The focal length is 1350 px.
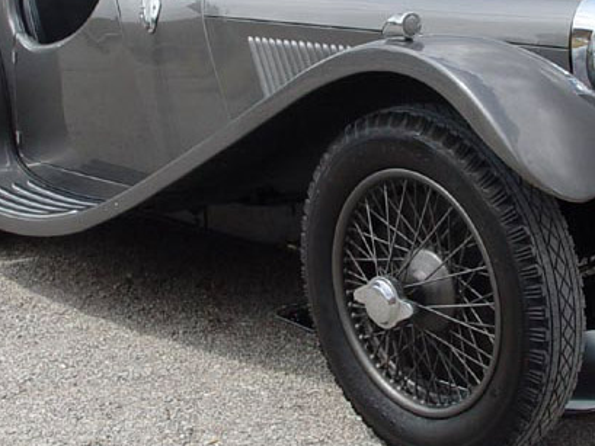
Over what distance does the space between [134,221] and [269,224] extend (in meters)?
1.38

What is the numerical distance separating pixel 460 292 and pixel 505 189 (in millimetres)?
338

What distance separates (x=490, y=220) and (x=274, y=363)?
127 centimetres

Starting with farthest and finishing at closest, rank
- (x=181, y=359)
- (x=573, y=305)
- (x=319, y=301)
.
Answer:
(x=181, y=359), (x=319, y=301), (x=573, y=305)

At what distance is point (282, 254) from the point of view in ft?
17.1

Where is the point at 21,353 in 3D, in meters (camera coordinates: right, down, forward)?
(-0.84, 0.40, 4.32)

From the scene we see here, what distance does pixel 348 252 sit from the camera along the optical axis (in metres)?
3.42

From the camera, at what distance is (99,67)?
468 cm

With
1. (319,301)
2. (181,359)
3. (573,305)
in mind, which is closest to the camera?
(573,305)

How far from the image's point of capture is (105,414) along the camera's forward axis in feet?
12.4

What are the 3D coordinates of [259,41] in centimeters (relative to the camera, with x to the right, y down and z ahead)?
(-11, -54, 402)

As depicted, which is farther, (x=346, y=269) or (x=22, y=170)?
(x=22, y=170)

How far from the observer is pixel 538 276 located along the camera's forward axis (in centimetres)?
292

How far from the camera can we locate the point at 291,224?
422 centimetres

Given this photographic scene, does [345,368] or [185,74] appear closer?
[345,368]

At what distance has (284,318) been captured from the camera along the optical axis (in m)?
4.05

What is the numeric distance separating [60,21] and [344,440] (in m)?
2.44

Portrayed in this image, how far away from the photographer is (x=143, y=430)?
364cm

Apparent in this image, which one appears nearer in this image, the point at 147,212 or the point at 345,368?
the point at 345,368

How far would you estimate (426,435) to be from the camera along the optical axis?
324cm

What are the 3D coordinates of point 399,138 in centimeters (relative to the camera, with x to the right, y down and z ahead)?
(24, -20, 316)

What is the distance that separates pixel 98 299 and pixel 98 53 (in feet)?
2.81

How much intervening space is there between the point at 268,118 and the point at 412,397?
80 centimetres
